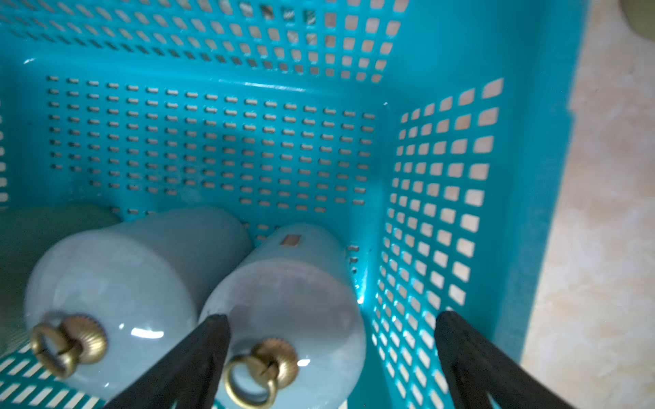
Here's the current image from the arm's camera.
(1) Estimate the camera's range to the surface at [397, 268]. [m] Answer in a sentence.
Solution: In this image, the depth of the surface at [397, 268] is roughly 0.159 meters.
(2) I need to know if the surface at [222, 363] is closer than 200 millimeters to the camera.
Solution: yes
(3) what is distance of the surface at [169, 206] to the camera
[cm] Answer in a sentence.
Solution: In this image, the depth of the surface at [169, 206] is roughly 18.8 centimeters.
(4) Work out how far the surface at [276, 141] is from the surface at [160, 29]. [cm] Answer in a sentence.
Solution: Measured point to point, the surface at [276, 141] and the surface at [160, 29] are 9.1 centimeters apart.
